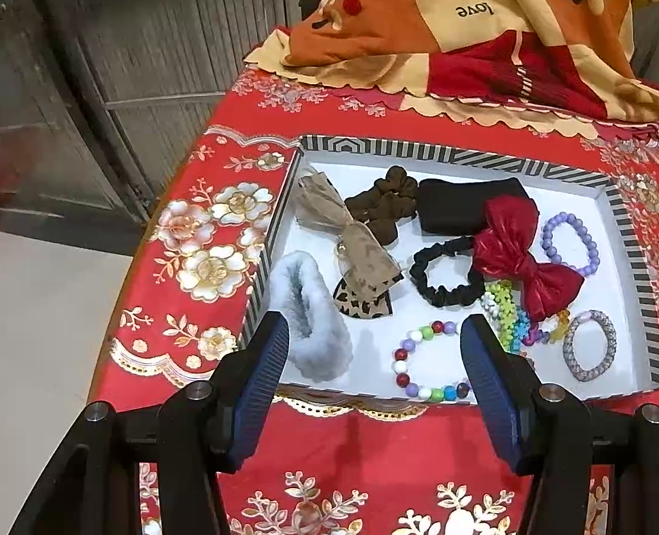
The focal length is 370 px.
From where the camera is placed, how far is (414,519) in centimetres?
20.3

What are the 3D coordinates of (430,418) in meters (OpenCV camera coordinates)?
(0.069, 0.109, 0.238)

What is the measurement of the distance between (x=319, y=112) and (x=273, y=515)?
0.41 m

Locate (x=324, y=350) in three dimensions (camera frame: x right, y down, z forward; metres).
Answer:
(-0.004, 0.052, 0.224)

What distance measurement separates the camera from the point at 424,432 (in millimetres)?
234

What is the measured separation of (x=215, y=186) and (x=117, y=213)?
1284 mm

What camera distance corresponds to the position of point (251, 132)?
40.1 cm

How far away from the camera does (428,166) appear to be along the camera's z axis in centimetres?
33.8

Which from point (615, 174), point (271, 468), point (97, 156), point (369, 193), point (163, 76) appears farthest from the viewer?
point (97, 156)

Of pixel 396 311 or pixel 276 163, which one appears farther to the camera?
pixel 276 163

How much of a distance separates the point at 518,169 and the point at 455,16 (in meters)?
0.27

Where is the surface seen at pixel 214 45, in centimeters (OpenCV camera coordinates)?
(-28.3, -49.9, 70.3)

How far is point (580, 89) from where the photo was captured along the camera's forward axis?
0.39m

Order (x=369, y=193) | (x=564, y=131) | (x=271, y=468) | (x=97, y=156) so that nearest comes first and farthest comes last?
1. (x=271, y=468)
2. (x=369, y=193)
3. (x=564, y=131)
4. (x=97, y=156)

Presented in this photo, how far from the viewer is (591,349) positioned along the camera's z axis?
24.4 cm

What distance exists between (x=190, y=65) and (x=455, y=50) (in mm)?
648

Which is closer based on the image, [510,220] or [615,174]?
[510,220]

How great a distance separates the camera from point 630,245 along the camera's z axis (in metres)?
0.26

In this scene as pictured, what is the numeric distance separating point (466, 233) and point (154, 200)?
1276 millimetres

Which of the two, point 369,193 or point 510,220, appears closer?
point 510,220

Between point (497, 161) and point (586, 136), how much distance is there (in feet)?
0.66

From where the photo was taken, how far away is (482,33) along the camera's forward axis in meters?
0.41

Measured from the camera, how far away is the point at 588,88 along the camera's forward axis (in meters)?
0.38
